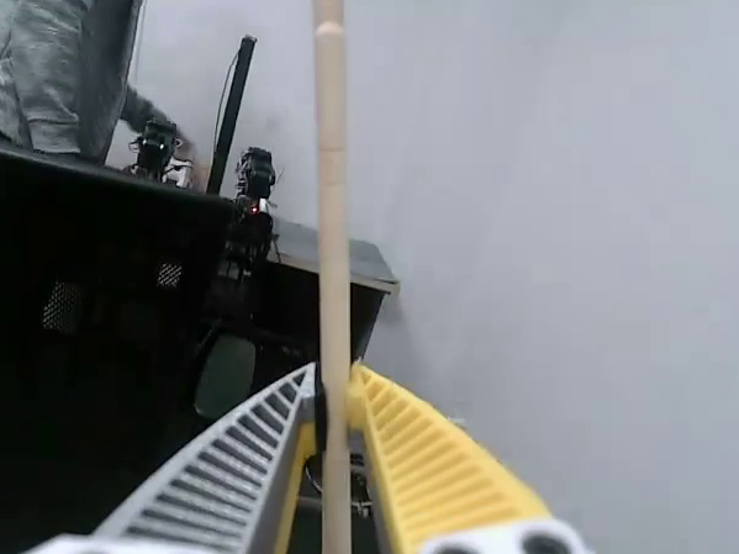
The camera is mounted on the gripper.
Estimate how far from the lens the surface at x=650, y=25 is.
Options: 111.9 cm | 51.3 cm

111.9 cm

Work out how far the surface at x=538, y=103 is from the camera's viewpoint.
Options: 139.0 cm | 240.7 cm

139.0 cm

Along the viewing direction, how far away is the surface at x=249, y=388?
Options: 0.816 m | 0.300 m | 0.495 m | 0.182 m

0.816 m

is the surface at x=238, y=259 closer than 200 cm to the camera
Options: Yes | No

Yes

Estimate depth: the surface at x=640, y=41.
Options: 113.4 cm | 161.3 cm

113.4 cm

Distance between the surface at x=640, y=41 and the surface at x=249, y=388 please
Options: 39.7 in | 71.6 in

39.7 in

